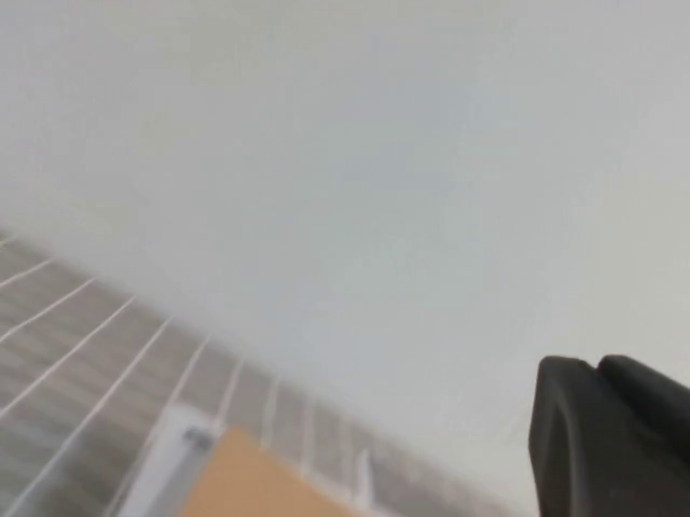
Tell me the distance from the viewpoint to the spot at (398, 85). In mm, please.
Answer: I'd estimate 683 mm.
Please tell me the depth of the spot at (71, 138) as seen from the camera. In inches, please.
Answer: The camera is 27.7 in from the spot at (71, 138).
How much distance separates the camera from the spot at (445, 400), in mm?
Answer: The camera is 793 mm from the spot at (445, 400).
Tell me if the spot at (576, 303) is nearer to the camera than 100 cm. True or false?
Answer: True
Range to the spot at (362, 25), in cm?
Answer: Looks like 66.7 cm.
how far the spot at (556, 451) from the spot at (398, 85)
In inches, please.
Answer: 24.5 in
